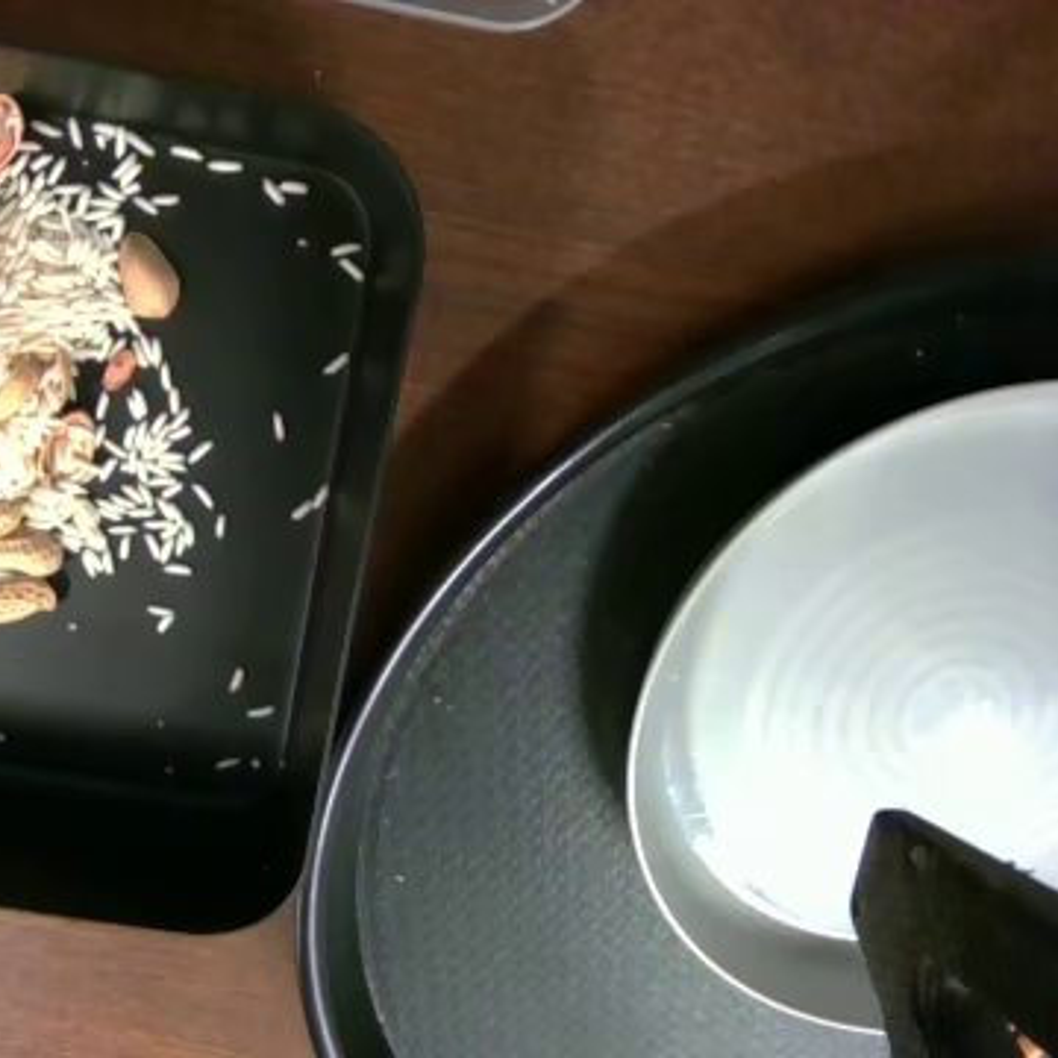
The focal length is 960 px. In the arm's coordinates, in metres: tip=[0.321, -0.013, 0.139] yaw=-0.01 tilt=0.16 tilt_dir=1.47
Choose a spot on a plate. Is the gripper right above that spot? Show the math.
Plate: pixel (983, 645)
Going straight down, the gripper lands at: (390, 490)
Gap right in the image ≈ 0.159 m
Gap up in the image ≈ -0.041 m
Image right, in the arm's axes = (cos(yaw), sin(yaw)) = (cos(-0.01), sin(-0.01)) = (1.000, -0.010)
Image up, in the arm's axes = (-sin(yaw), cos(yaw)) = (0.010, 1.000)
Move = gap right × image right + gap up × image up = 0.159 × (1.000, -0.010) + (-0.041) × (0.010, 1.000) = (0.159, -0.043) m
Goal = tip + move = (0.321, -0.013) + (0.159, -0.043) = (0.480, -0.056) m
Distance to move = √(0.159² + (-0.043)²) = 0.165 m
Lined up (within 0.02 m)? 0.165 ≥ 0.02, so no
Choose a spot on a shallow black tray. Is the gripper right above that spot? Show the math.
Shallow black tray: pixel (489, 941)
Going straight down, the gripper lands at: (390, 490)
Gap right in the image ≈ 0.030 m
Gap up in the image ≈ -0.139 m
Image right, in the arm's axes = (cos(yaw), sin(yaw)) = (cos(-0.01), sin(-0.01)) = (1.000, -0.010)
Image up, in the arm's axes = (-sin(yaw), cos(yaw)) = (0.010, 1.000)
Move = gap right × image right + gap up × image up = 0.030 × (1.000, -0.010) + (-0.139) × (0.010, 1.000) = (0.029, -0.139) m
Goal = tip + move = (0.321, -0.013) + (0.029, -0.139) = (0.350, -0.152) m
Distance to move = √(0.029² + (-0.139)²) = 0.142 m
Lined up (within 0.02 m)? 0.142 ≥ 0.02, so no
